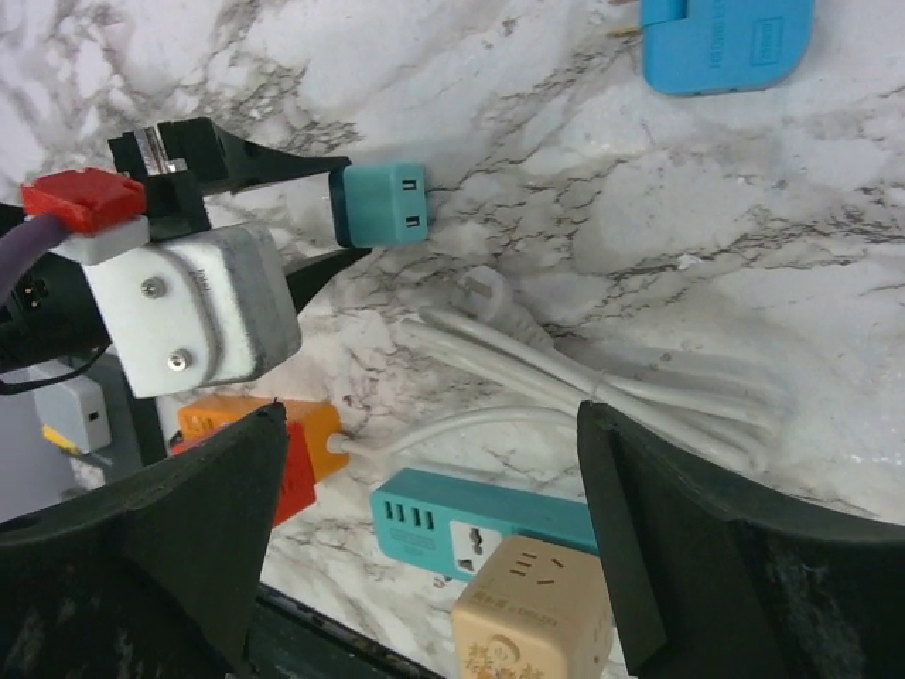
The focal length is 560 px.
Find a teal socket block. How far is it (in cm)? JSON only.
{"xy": [378, 198], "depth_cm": 27.3}
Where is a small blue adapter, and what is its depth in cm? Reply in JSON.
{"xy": [704, 45], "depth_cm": 20.0}
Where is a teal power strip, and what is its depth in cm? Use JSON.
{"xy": [441, 524], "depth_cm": 32.1}
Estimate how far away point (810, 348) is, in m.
0.221
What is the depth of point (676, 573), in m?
0.084
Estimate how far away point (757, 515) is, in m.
0.071
